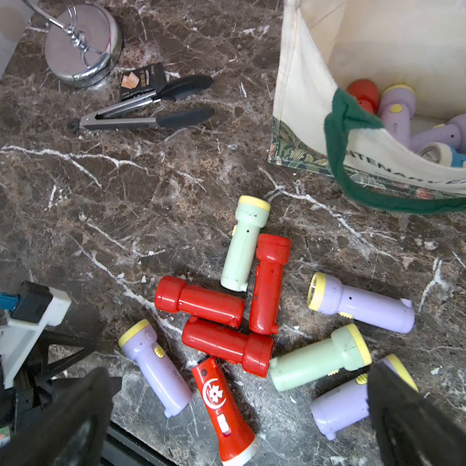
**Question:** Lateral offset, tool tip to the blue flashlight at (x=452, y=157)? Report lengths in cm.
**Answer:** 24.4 cm right

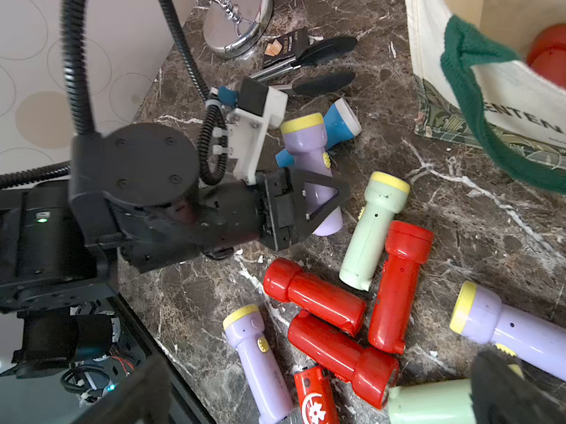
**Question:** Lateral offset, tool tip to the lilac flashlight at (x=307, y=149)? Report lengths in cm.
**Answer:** 1.5 cm left

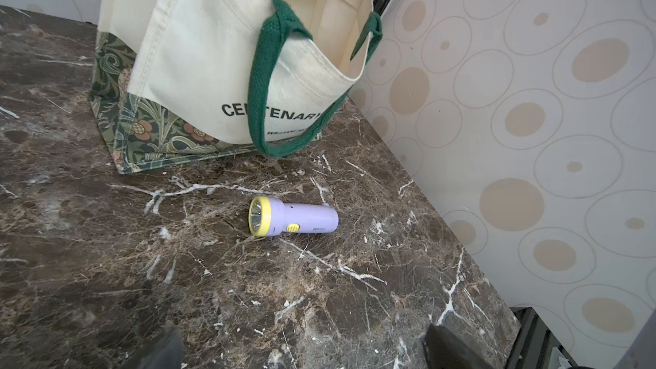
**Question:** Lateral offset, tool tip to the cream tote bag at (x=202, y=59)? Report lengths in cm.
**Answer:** 8.3 cm left

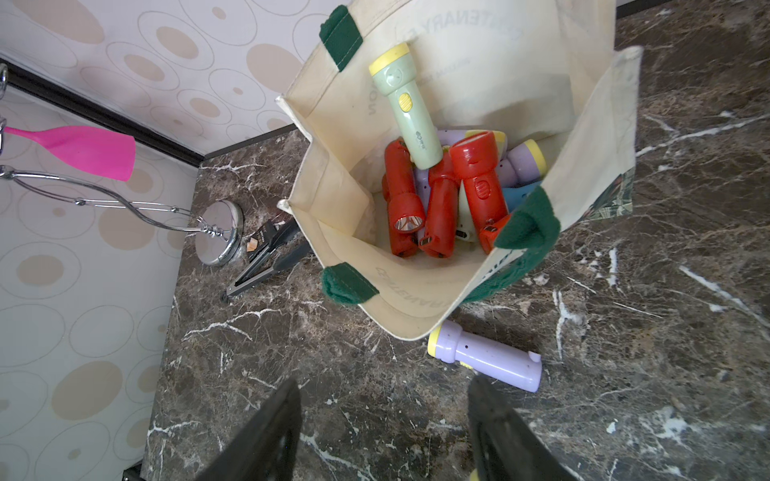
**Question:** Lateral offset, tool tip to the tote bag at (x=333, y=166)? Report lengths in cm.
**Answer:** 5.1 cm left

